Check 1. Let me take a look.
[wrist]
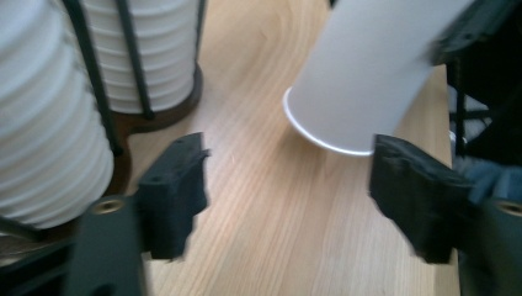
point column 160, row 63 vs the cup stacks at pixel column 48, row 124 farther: Point column 160, row 63
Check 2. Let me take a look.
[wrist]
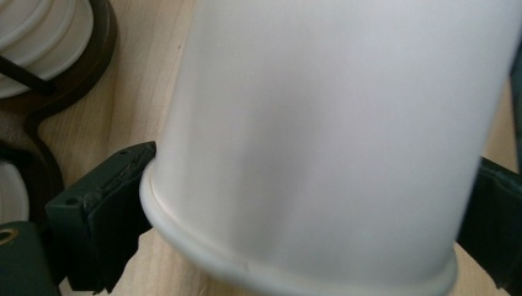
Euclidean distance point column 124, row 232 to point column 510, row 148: 9in
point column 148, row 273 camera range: 5in
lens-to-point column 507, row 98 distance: 7in
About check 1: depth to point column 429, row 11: 6in
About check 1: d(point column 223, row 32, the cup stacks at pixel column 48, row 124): 9in
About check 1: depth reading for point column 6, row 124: 3in
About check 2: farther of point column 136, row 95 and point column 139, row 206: Point column 136, row 95
